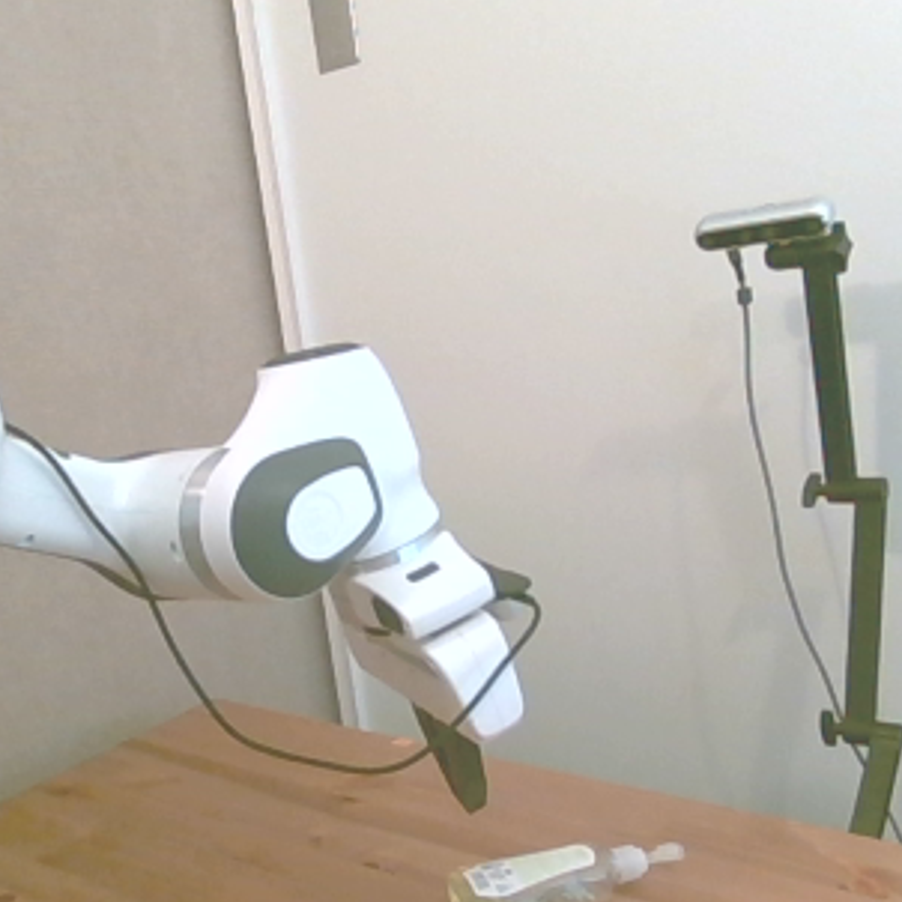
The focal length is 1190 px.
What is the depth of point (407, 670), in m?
0.80
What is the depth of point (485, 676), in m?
0.73
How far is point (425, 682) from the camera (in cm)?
77.9
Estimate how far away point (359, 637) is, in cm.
86.9
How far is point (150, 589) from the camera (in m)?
0.75
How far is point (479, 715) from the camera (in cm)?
72.8
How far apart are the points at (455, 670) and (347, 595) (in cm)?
9.2
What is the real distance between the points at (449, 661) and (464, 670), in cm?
1.1
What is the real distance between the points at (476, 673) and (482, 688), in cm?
1.0
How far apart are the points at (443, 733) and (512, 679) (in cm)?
10.2
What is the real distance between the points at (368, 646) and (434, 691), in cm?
10.1
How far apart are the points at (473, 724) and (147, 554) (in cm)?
22.4
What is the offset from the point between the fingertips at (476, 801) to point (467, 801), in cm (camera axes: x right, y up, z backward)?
-0.7, 0.3, 1.4
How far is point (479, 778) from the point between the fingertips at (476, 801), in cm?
2.6
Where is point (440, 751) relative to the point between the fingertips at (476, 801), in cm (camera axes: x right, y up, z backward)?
-2.7, 3.9, 1.8
